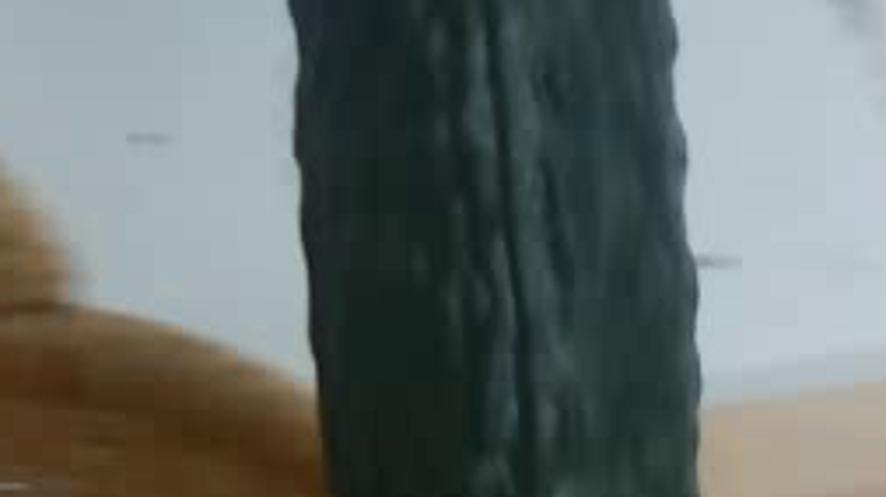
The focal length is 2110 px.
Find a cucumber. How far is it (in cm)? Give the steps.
Position in the image: (485, 222)
Opposite edges: (311, 263), (688, 234)
Size in the image = √((688 - 311)² + (263 - 234)²) = 378 px
Real size ≈ 2.8 cm
Depth = focal length · real size / size in the image = 2110 · 2.8 / 378 = 15.6 cm
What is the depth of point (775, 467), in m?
0.372
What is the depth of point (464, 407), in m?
0.147
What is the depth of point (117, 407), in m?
0.348
